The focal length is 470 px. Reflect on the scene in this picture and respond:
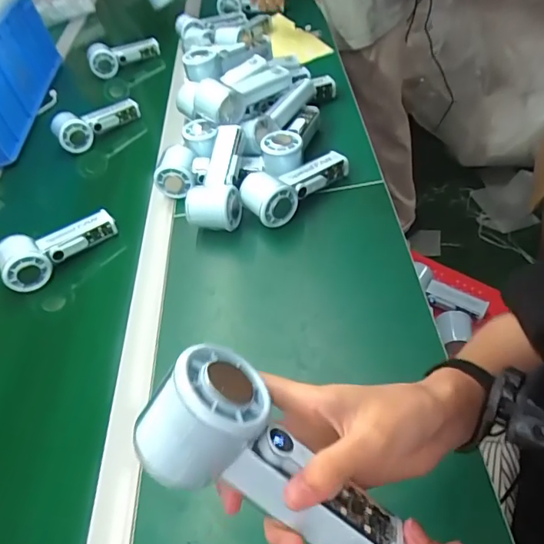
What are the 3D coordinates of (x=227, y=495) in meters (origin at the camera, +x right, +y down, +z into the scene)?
(-0.024, 0.120, 0.253)

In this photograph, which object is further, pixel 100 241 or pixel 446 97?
pixel 446 97

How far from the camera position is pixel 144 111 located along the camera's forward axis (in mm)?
1221

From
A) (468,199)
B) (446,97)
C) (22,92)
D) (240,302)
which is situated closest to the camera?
(240,302)

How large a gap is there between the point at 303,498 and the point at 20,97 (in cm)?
101.3

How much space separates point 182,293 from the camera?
1.831ft

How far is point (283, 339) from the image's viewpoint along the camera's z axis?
1.662 ft

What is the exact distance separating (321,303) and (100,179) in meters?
0.582

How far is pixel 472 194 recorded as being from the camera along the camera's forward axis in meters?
1.690

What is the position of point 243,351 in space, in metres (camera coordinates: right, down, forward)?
(-0.030, 0.086, 0.506)

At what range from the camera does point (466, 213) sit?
1.636m

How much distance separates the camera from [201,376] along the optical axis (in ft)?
0.792

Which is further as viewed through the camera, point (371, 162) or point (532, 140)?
point (532, 140)

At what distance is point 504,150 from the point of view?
5.350 ft

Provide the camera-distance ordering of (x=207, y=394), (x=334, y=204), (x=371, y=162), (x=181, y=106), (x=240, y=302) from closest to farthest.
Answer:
(x=207, y=394)
(x=240, y=302)
(x=334, y=204)
(x=181, y=106)
(x=371, y=162)

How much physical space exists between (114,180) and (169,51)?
31.22 inches

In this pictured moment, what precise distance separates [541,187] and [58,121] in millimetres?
1434

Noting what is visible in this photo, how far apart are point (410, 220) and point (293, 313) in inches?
45.59

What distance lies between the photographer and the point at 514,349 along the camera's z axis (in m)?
0.387

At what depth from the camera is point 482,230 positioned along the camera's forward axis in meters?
1.578

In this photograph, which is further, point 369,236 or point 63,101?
point 63,101

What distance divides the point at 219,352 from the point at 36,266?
0.453 meters

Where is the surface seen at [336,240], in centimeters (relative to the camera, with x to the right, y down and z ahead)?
(8.1, -4.0, 59.2)
